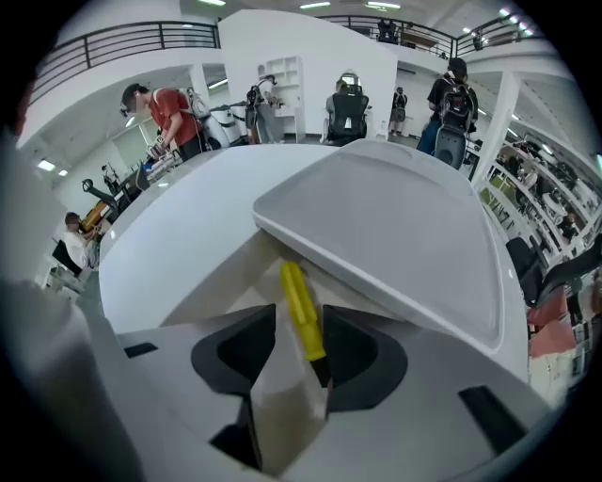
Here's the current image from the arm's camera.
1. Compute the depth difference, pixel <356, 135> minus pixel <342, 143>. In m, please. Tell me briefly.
About -0.37 m.
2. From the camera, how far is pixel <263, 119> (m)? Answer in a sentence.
That's 2.23 m.
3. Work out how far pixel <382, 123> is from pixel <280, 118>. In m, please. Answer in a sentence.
I'd say 2.11 m.
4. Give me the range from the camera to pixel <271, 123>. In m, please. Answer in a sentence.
It's about 2.38 m away.
